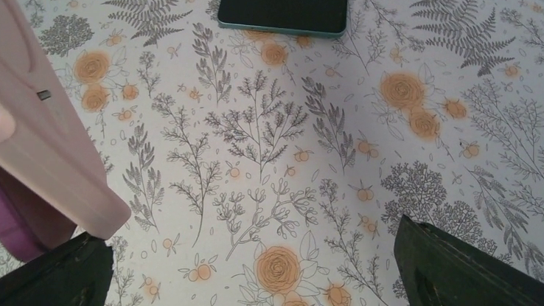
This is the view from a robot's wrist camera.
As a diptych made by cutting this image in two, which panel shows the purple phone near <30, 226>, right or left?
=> Left.
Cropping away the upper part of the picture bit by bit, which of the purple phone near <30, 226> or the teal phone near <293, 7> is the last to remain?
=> The purple phone.
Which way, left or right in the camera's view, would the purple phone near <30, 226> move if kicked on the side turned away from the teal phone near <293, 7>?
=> Right.
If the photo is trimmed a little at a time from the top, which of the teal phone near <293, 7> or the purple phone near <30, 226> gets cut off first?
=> The teal phone.
